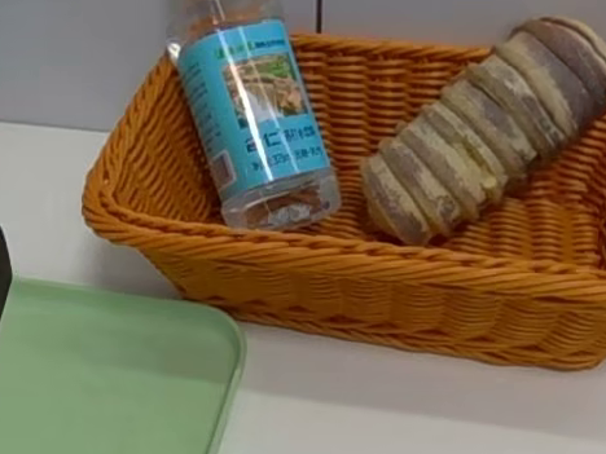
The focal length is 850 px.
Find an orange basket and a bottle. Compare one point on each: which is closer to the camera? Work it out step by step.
Orange basket: pixel (526, 291), depth ~ 34.7 cm
Bottle: pixel (227, 32), depth ~ 43.5 cm
Depths: 34.7 < 43.5
Closer to the camera: orange basket
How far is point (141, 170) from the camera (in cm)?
43.7
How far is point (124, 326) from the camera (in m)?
0.452
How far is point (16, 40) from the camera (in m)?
0.558
